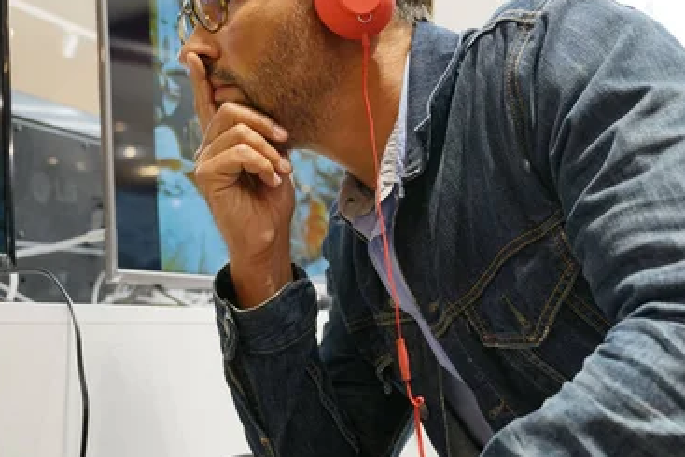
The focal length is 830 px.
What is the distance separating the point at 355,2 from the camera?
0.90 meters

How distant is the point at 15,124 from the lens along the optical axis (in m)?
1.24

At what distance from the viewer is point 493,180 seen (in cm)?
78

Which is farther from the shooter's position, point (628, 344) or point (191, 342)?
point (191, 342)

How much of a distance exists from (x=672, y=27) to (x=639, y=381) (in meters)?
4.02

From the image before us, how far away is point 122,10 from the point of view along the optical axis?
1196 millimetres

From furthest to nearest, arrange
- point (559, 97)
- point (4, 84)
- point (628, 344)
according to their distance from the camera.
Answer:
1. point (4, 84)
2. point (559, 97)
3. point (628, 344)

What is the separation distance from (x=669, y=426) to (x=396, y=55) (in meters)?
0.62

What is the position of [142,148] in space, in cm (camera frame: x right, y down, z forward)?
(-29, -12, 121)

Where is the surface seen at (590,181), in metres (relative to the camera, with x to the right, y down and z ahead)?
(0.19, -0.04, 0.63)

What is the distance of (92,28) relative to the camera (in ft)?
9.43

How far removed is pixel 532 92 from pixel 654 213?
0.68ft

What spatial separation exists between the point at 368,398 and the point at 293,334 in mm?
163

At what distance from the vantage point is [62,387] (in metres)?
1.01

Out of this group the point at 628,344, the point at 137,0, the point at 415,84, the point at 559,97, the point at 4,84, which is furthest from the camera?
the point at 137,0

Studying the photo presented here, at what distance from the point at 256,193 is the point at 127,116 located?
10.8 inches

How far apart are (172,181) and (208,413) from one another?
0.37 meters

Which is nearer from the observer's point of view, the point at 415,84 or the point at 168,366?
the point at 415,84

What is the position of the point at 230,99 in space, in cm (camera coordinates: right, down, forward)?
(-14, -16, 101)

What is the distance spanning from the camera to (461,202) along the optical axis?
2.67 ft

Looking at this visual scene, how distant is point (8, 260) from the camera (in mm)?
1004

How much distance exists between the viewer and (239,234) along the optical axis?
976 millimetres

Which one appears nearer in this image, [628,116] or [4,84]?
[628,116]
